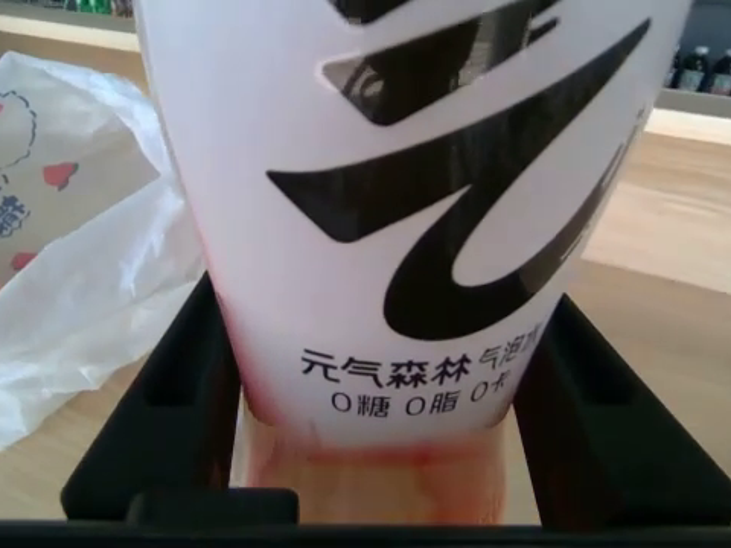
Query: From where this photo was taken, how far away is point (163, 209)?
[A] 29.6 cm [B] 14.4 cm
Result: [A]
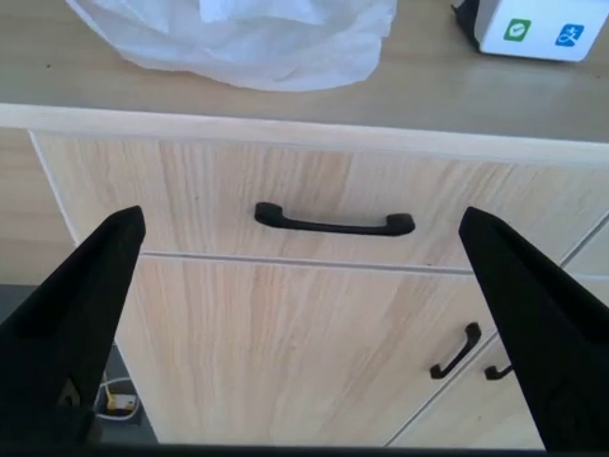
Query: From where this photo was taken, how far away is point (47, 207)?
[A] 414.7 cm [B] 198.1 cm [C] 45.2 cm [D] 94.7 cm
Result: [D]
